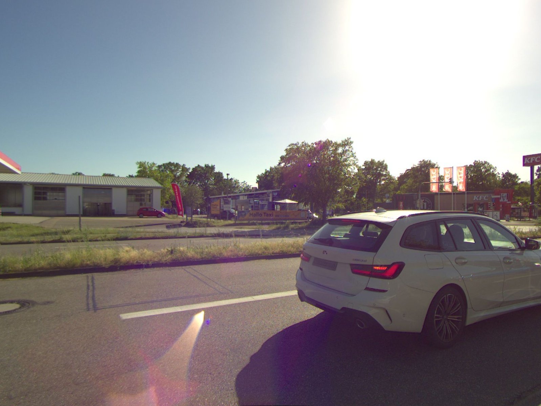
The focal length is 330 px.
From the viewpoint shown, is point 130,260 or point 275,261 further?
point 275,261

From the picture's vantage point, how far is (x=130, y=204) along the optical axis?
5371 centimetres

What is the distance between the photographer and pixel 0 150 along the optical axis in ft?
102

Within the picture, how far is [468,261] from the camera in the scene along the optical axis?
12.5 feet

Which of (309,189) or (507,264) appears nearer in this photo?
(507,264)

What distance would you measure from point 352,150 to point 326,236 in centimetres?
2997

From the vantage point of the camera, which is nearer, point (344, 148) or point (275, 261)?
point (275, 261)

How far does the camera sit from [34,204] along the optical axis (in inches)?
1879

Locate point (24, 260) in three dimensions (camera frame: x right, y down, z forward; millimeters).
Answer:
(-5364, 1203, 7393)

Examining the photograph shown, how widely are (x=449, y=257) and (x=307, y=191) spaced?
28499 mm

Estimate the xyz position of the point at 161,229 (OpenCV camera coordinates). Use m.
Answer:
(-7.90, 1.84, 24.33)

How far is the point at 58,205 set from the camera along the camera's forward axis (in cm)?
4907

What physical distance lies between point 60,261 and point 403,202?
78028 millimetres

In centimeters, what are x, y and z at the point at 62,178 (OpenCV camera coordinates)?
(-3087, -347, 5025)

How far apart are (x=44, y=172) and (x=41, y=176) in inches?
184

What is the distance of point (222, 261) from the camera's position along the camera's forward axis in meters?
8.73

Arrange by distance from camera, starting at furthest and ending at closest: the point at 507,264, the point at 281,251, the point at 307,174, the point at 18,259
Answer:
the point at 307,174
the point at 281,251
the point at 18,259
the point at 507,264

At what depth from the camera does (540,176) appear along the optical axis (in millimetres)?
58843

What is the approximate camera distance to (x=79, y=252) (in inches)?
314

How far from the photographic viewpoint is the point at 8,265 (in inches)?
276

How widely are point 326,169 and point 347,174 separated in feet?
6.88

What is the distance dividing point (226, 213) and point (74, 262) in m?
27.8

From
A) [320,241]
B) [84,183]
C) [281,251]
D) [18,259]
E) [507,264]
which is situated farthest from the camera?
[84,183]
